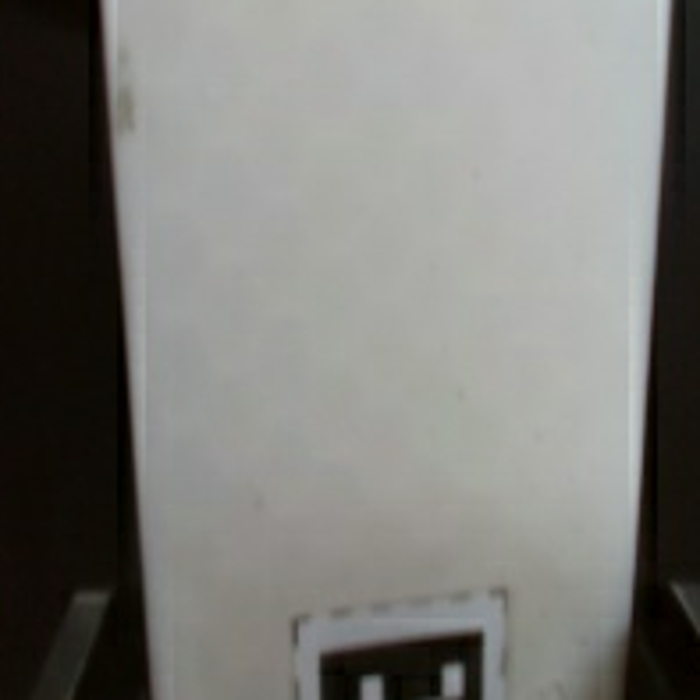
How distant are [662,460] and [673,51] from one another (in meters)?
0.103

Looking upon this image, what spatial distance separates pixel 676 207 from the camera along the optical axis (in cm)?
24.6

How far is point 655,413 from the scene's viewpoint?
259mm

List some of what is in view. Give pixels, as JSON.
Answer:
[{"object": "tall white panel", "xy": [374, 293]}]

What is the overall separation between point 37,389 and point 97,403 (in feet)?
0.072

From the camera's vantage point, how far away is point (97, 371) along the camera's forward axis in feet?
0.723

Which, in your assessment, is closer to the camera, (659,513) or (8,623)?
(8,623)

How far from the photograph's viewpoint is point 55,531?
0.227 metres

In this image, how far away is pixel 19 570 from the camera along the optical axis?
227mm

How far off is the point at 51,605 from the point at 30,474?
0.033 m

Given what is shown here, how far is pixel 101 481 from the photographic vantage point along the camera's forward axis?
227 mm

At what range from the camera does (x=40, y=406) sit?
0.219 meters

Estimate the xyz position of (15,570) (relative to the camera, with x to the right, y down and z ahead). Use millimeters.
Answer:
(-133, 49, 226)

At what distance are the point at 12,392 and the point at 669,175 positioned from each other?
0.900ft

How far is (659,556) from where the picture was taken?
0.881 feet

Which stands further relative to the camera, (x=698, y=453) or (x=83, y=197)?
(x=698, y=453)

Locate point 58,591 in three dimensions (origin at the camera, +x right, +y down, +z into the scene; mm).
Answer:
(-118, 55, 230)
